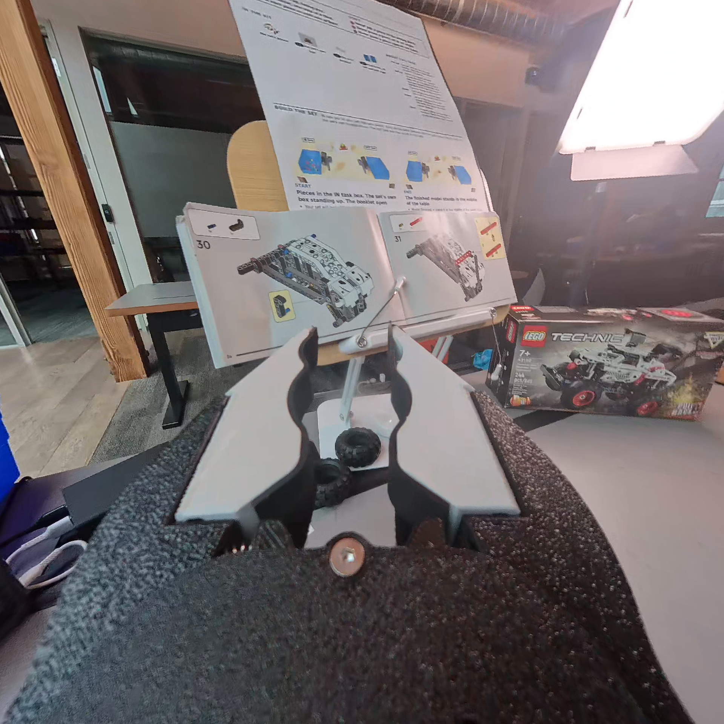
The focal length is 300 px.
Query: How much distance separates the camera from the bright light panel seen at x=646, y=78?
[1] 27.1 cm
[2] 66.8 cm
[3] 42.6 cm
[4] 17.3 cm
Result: 3
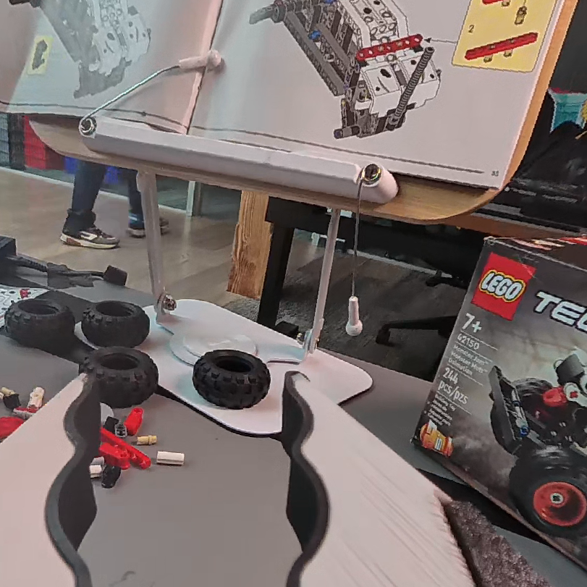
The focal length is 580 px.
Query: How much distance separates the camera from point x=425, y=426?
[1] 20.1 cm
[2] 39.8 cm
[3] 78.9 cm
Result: 2
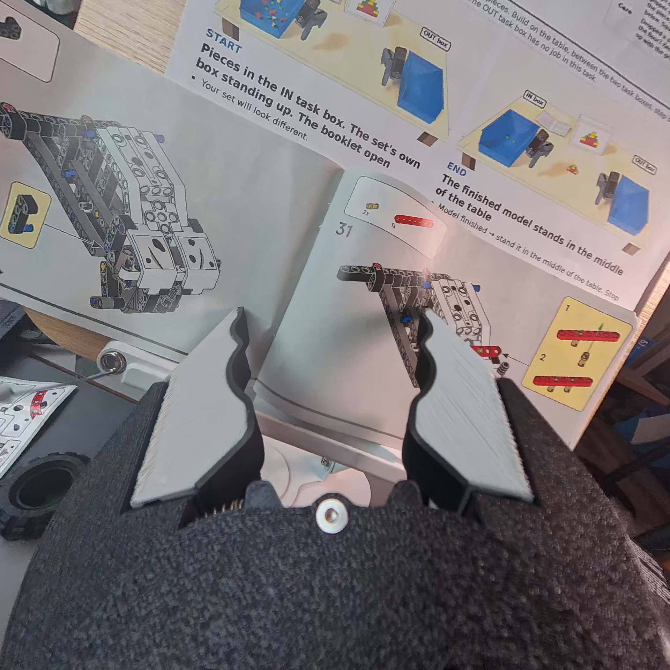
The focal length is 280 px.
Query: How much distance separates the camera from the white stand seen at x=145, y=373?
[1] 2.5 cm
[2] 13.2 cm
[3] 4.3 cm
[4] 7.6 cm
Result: 2
